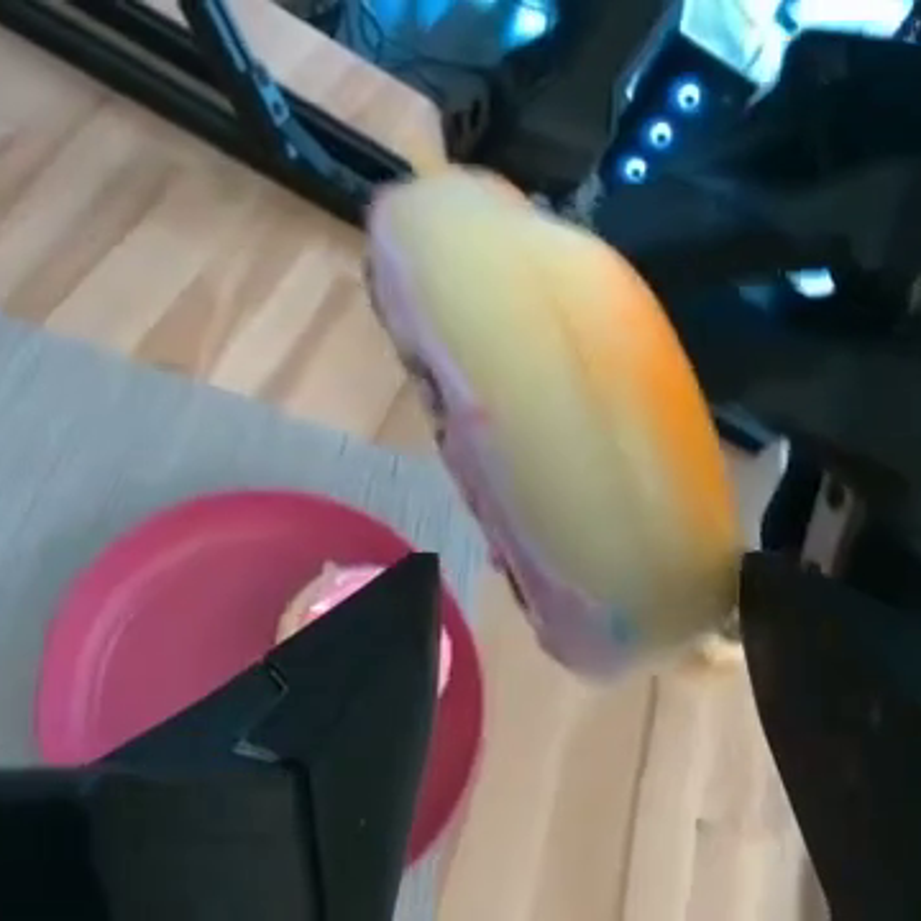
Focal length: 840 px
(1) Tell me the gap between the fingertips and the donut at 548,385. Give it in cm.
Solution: 3cm
